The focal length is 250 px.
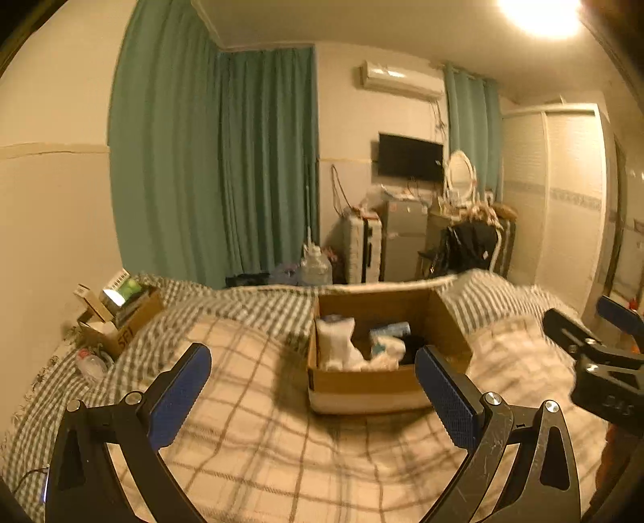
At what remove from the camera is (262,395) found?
0.289 m

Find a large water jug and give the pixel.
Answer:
(316, 267)

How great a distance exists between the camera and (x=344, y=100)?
1928 mm

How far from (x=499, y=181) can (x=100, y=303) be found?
339.2 centimetres

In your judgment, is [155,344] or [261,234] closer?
[155,344]

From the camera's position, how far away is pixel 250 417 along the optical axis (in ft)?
0.806

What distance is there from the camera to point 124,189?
746mm

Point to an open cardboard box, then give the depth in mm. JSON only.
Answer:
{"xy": [362, 388], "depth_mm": 272}

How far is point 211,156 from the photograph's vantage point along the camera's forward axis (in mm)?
1842

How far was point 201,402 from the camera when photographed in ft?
0.807

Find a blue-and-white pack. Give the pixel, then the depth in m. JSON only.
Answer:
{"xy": [388, 329], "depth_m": 0.404}

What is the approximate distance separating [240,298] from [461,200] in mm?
2459

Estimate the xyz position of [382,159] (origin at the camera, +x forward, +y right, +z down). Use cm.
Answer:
(207.7, 66.3, -108.9)

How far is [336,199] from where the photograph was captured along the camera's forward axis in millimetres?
2251

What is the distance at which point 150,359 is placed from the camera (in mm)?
332

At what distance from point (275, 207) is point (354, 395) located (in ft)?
7.186

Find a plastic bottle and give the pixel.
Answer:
(91, 364)

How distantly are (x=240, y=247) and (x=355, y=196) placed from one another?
121.8 centimetres

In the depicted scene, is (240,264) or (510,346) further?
(240,264)

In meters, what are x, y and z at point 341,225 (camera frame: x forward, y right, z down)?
(2.330, 0.279, -0.479)

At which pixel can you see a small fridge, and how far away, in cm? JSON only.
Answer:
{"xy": [402, 237], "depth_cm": 200.0}

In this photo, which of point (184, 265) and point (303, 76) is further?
point (303, 76)
